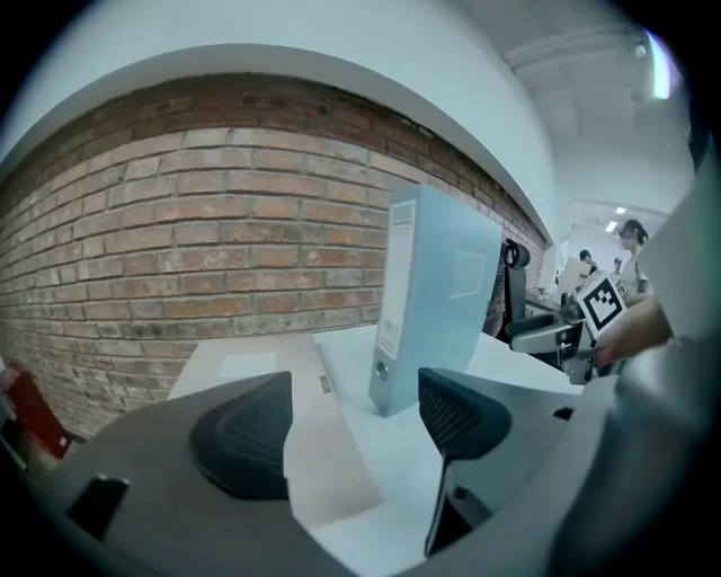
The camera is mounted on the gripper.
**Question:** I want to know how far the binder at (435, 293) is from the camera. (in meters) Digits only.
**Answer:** 0.195

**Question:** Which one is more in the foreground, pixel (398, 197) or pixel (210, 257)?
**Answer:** pixel (398, 197)

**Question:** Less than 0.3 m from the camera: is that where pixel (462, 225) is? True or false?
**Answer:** true

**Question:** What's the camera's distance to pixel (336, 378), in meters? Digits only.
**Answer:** 0.321

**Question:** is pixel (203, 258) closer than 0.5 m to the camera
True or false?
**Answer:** true

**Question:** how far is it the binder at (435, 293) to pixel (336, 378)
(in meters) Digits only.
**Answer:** 0.255

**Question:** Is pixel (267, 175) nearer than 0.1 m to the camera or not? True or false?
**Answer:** false

